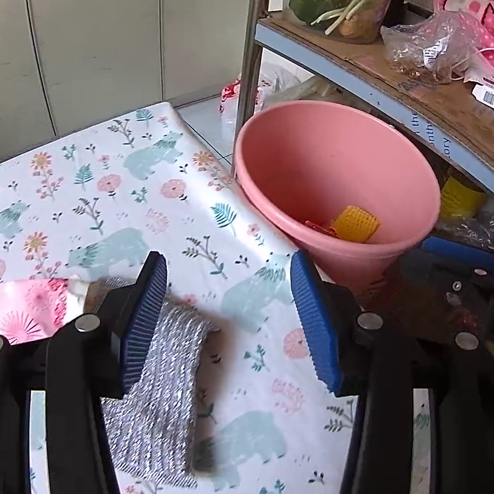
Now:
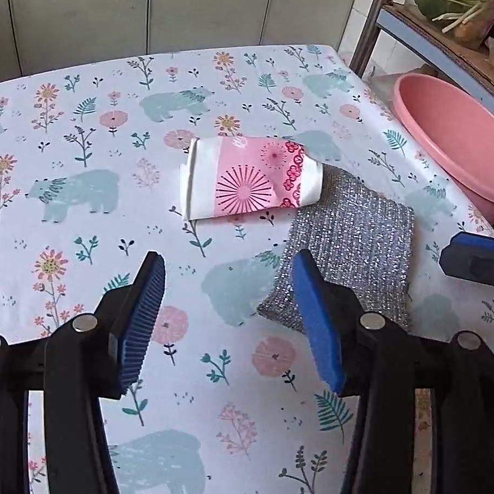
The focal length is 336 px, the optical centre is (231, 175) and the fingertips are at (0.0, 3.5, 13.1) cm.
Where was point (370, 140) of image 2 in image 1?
[192, 223]
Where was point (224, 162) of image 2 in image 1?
[1, 309]
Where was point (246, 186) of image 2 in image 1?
[21, 331]
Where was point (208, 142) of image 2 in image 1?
out of view
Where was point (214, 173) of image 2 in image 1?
out of view
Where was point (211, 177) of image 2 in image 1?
out of view
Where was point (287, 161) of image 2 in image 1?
[52, 300]
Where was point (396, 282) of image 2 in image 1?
[179, 415]
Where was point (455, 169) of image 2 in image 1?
[305, 235]
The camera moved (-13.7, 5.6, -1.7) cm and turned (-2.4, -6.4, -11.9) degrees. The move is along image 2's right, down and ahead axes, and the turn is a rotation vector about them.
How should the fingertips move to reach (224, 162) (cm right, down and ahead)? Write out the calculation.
Match in image 1: (1, 309)
Lens distortion: too large to triangulate
Depth ≈ 20.0 cm
Right of the camera = (x - centre x) · depth / focal length = (224 - 231) · 20.0 / 336 = -0.4 cm
Down from the camera = (y - centre y) · depth / focal length = (162 - 175) · 20.0 / 336 = -0.8 cm
From the fingertips = (right, down, depth) - fingertips = (-0.4, -0.8, 20.0) - (0.0, 3.5, 13.1) = (-0.4, -4.3, 6.9) cm
Between the fingers? no
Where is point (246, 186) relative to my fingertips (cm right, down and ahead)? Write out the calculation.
Match in image 1: (21, 331)
Lens distortion: too large to triangulate
Depth ≈ 19.9 cm
Right of the camera = (x - centre x) · depth / focal length = (246 - 231) · 19.9 / 336 = 0.9 cm
Down from the camera = (y - centre y) · depth / focal length = (186 - 175) · 19.9 / 336 = 0.7 cm
From the fingertips = (right, down, depth) - fingertips = (0.9, 0.7, 19.9) - (0.0, 3.5, 13.1) = (0.9, -2.8, 6.8) cm
Between the fingers? no
